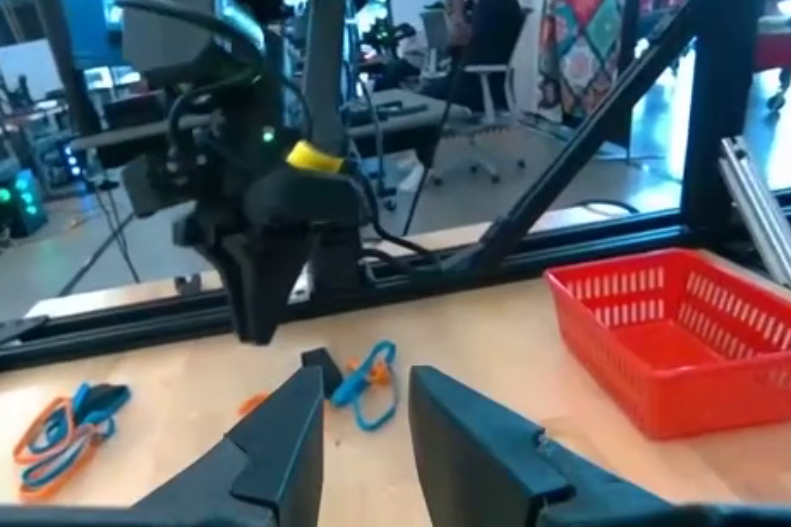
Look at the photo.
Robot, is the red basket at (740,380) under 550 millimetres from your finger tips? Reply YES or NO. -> YES.
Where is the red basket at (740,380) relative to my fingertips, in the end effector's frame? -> 218 millimetres to the right, 87 millimetres down, 171 millimetres forward.
